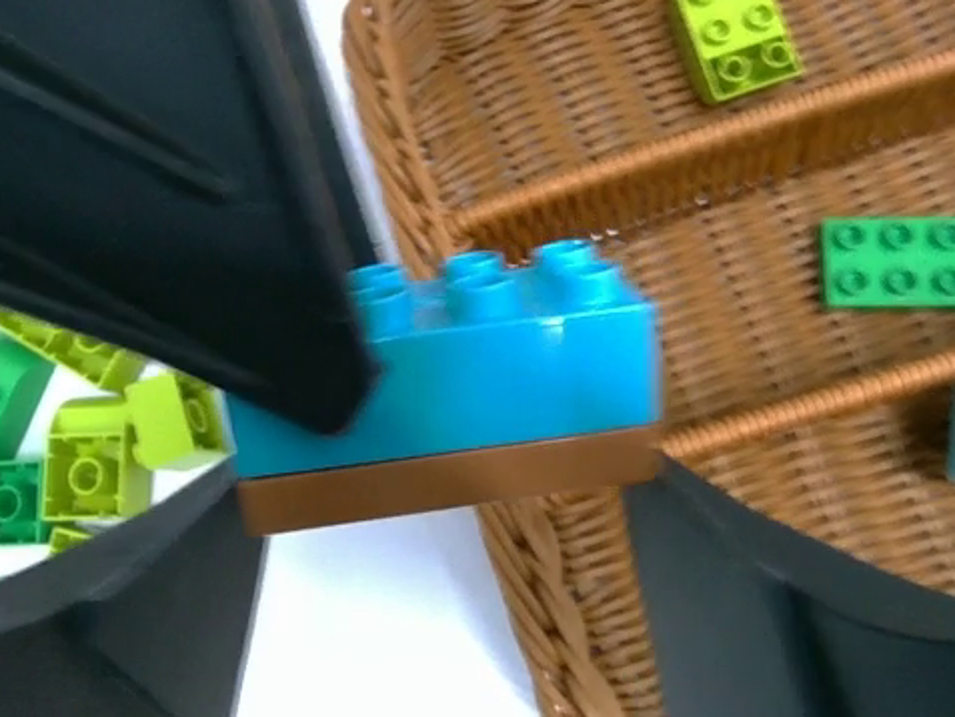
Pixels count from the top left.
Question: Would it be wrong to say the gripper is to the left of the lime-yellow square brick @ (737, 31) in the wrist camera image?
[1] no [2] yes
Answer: 1

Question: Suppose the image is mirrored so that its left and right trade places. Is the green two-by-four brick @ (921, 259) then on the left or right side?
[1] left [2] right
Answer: 1

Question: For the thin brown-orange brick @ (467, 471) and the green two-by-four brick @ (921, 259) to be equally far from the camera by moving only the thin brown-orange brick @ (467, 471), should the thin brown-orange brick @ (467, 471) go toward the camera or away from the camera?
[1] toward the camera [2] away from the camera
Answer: 2

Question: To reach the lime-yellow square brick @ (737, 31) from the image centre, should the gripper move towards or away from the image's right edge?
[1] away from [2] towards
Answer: 2

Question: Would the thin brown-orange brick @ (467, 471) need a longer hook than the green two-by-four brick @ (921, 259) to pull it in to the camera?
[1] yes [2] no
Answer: 2

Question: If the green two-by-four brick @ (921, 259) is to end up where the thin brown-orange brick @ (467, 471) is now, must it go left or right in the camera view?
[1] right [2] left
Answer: 2

